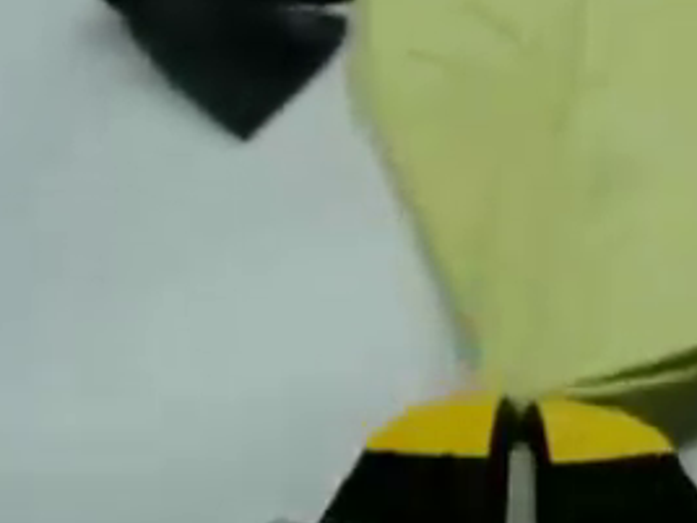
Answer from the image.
**Estimate the distance between the camera and pixel (x=482, y=147). No need to be exact. Spell it out.**
Two hundred five millimetres

**Estimate the distance between the camera and the long-sleeved garment @ (x=622, y=100). No need to be exact. Spell it out.**
Two hundred ten millimetres

**Estimate the distance between the camera and pixel (x=289, y=321). No need to be exact. Spell it out.**
One hundred eighty-two millimetres

**Estimate the distance between the camera and pixel (x=521, y=326). No need to be exact. Spell it out.**
One hundred sixty-one millimetres

**Estimate the distance between the camera and pixel (x=414, y=519). No need to be exact. Spell it out.**
Seventy-six millimetres

